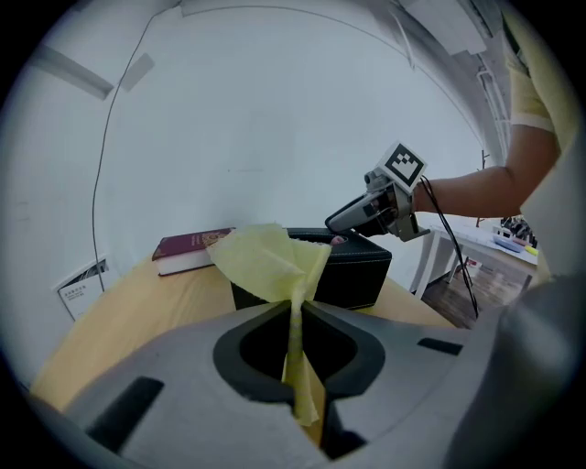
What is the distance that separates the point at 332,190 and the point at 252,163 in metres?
0.357

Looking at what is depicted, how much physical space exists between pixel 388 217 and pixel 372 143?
1.863ft

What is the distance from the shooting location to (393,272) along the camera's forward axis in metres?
0.843

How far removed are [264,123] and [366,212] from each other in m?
0.535

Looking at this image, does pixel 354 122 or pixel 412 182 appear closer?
pixel 412 182

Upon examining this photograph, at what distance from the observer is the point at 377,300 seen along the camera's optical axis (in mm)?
203

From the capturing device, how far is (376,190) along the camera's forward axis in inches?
8.02

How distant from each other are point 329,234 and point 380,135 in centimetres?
71.6

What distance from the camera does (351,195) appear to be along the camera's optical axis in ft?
1.980

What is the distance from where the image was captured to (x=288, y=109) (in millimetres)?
460

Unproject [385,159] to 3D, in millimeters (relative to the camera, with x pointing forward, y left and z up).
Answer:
(171, -142, 112)

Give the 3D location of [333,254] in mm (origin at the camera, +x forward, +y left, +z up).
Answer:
(147, -46, -23)

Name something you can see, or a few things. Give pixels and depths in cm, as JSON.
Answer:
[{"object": "cloth", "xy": [266, 257], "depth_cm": 10.3}, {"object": "box", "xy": [352, 267], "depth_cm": 14.8}]

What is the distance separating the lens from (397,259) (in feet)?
2.672

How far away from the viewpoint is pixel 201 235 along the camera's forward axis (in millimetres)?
347

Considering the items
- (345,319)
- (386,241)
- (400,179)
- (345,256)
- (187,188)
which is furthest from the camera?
(386,241)

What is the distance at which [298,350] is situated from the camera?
8.7 cm

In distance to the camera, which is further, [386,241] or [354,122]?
[386,241]
